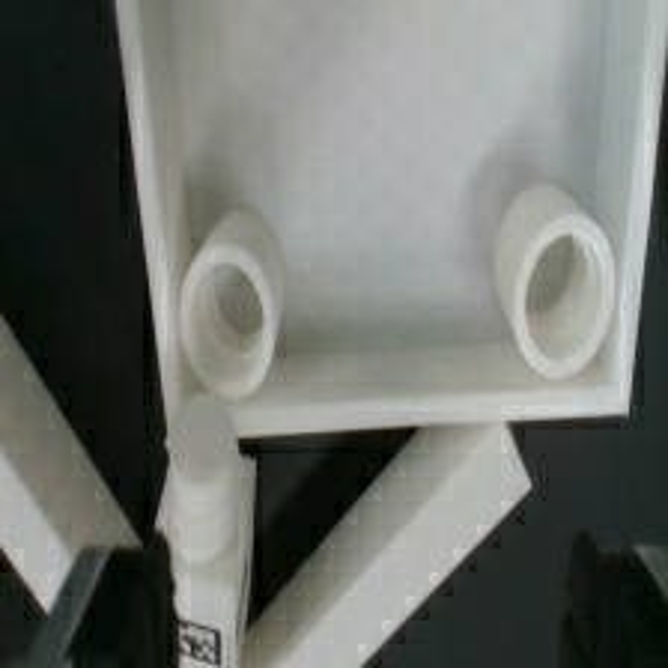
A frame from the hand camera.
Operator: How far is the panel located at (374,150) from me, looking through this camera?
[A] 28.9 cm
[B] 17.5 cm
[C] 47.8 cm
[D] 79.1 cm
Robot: [B] 17.5 cm
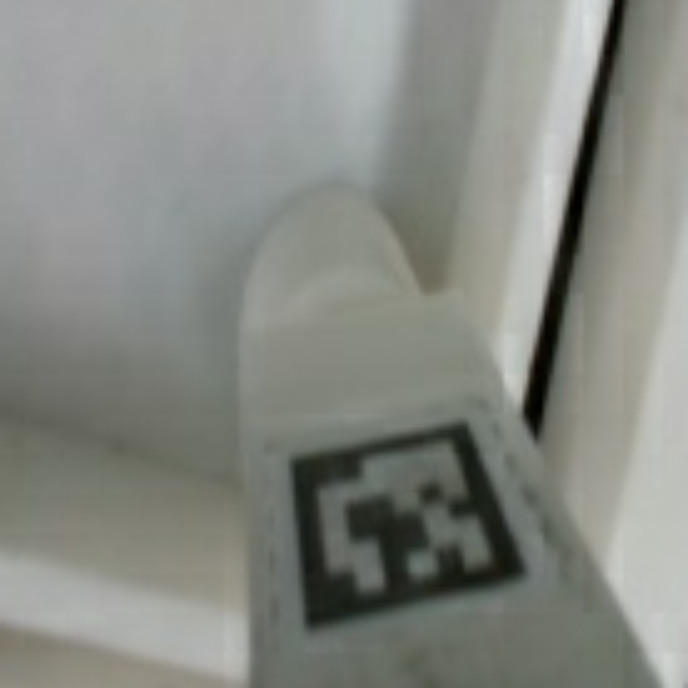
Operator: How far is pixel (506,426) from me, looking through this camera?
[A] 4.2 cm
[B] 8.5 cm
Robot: [B] 8.5 cm
